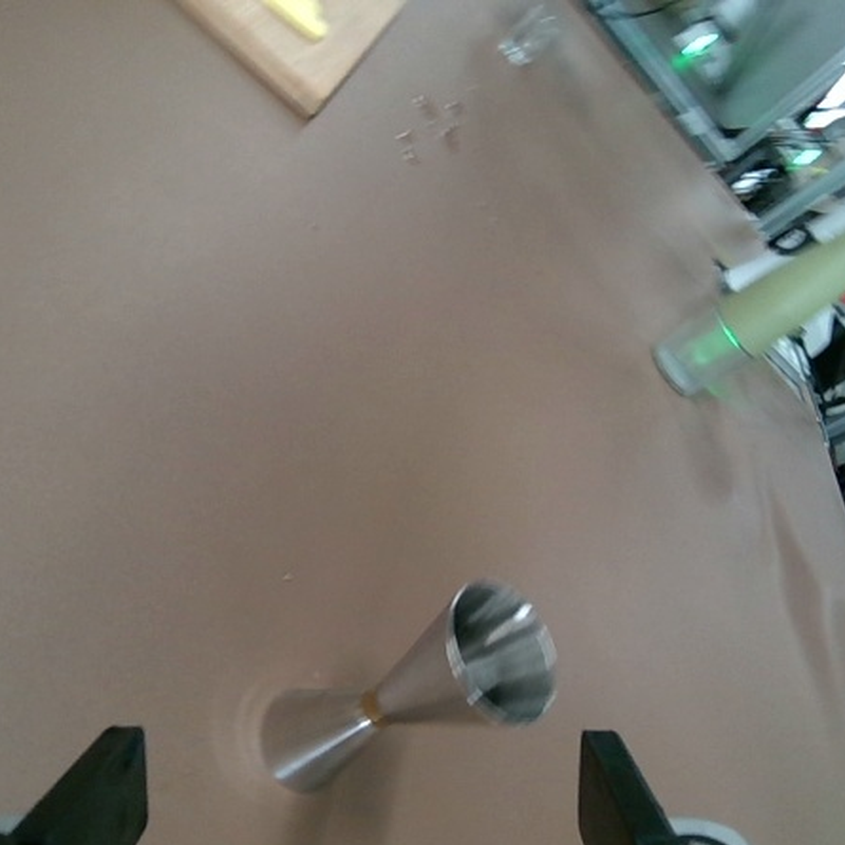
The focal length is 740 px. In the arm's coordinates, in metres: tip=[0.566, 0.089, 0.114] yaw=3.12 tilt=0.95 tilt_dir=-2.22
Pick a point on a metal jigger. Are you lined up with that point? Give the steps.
Metal jigger: pixel (506, 650)
Where the gripper would land if it went straight down: (137, 830)
Gap right in the picture ≈ 0.082 m
Gap up in the picture ≈ 0.052 m
Picture right, in the arm's axes = (cos(yaw), sin(yaw)) = (cos(3.12), sin(3.12)) = (-1.000, 0.022)
Picture up, in the arm's axes = (-sin(yaw), cos(yaw)) = (-0.022, -1.000)
Move = gap right · picture right + gap up · picture up = 0.082 · (-1.000, 0.022) + 0.052 · (-0.022, -1.000) = (-0.083, -0.050) m
Target = tip + move = (0.566, 0.089) + (-0.083, -0.050) = (0.483, 0.039) m
Distance to move = √((-0.083)² + (-0.050)²) = 0.097 m
Lined up (within 0.02 m)? 0.097 ≥ 0.02, so no
